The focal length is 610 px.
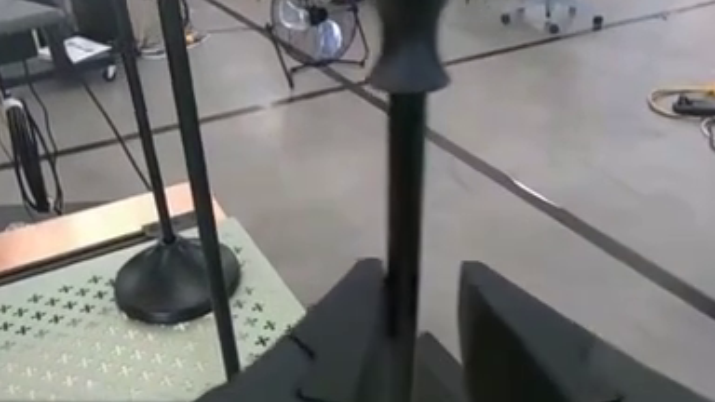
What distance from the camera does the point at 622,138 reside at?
263.3 cm

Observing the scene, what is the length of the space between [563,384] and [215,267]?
0.535 feet

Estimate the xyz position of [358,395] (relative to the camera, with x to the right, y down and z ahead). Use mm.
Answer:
(0, 20, 65)

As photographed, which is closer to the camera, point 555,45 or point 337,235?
point 337,235

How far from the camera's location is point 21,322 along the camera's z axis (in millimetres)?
322

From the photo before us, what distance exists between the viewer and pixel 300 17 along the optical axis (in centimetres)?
331.8

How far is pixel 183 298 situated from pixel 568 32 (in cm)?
404.6

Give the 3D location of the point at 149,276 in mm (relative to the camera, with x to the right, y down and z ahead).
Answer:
(-110, 40, 325)

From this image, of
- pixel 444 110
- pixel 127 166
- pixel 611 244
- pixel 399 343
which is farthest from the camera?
pixel 444 110

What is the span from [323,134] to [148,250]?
246.5 centimetres

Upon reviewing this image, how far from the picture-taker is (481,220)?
7.041 feet

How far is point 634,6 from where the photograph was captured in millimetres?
4280

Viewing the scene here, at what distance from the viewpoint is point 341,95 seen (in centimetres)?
316.9

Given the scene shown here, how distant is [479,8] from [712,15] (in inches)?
62.74

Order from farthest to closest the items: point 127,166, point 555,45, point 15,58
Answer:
point 555,45, point 127,166, point 15,58

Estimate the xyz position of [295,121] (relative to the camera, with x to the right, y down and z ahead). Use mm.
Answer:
(-299, -382, 2913)

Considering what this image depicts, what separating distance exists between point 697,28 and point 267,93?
283.7 centimetres

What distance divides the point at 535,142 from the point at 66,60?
101.32 inches

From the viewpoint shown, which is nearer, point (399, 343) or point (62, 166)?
point (399, 343)

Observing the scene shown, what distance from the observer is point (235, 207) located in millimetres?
2275

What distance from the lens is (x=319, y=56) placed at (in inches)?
133.62

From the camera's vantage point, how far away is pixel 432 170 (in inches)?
97.48
